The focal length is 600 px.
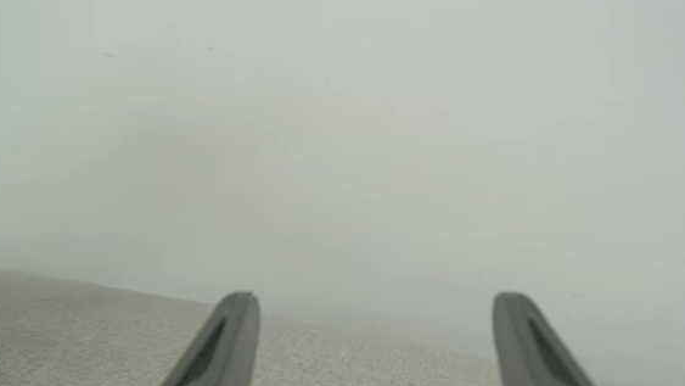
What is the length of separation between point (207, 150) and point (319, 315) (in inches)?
8.20

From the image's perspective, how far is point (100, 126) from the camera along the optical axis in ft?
2.196

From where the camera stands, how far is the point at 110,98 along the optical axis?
65.6 centimetres

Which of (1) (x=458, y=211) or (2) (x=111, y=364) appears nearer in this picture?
(2) (x=111, y=364)

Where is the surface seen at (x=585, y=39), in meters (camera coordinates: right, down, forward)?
(0.197, -0.123, 0.490)

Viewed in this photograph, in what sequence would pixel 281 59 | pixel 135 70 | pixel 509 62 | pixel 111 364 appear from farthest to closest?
pixel 135 70
pixel 281 59
pixel 509 62
pixel 111 364

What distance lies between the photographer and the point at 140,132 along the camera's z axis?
2.144 feet

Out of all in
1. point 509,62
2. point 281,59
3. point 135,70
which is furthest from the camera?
point 135,70

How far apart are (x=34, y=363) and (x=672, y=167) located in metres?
0.494

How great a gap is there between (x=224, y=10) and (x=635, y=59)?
36.5 cm

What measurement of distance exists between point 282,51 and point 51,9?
0.263 meters

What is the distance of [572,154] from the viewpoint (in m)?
0.512

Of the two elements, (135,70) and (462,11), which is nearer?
(462,11)

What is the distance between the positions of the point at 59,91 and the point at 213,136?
0.191 m

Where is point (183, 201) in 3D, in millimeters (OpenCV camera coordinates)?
(-171, 10, 656)

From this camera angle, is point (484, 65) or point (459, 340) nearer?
point (484, 65)

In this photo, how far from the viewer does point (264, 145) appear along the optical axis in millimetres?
607

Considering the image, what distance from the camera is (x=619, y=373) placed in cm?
54.0

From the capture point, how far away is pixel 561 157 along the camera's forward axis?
516 mm

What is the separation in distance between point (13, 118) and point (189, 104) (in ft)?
0.772

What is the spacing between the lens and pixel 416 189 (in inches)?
22.25

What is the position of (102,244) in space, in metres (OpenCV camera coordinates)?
(-0.282, 0.061, 0.711)

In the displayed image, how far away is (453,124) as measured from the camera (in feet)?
1.775
